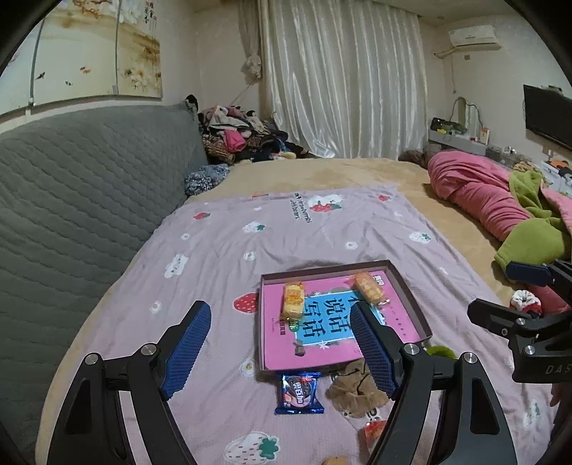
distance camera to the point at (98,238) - 514 millimetres
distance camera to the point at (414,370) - 60 millimetres
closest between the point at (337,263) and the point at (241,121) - the point at (337,263)
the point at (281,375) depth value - 300 millimetres
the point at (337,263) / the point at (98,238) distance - 710 millimetres
